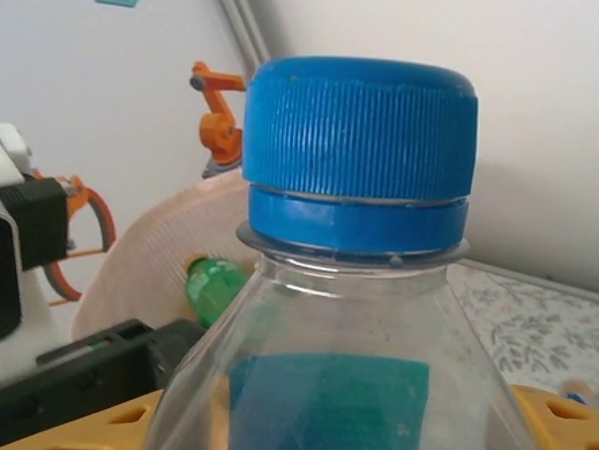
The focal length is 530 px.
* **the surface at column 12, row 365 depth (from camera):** 16.3 centimetres.
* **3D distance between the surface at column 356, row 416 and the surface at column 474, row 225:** 75.2 centimetres.
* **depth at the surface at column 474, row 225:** 77.1 centimetres.
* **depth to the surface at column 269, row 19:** 81.6 centimetres.
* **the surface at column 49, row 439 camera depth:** 7.6 centimetres.
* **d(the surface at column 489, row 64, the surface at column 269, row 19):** 36.6 centimetres.
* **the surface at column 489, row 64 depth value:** 59.7 centimetres.
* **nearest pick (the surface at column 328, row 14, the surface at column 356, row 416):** The surface at column 356, row 416.
